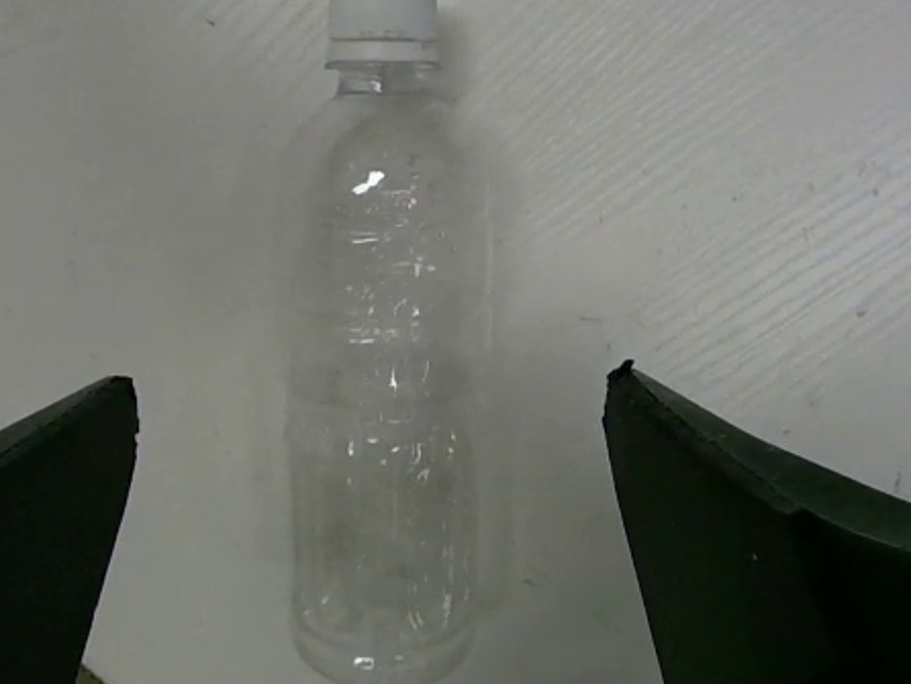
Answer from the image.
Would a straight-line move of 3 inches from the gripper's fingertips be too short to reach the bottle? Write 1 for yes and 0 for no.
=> 1
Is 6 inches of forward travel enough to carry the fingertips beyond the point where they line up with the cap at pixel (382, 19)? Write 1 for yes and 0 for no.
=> 1
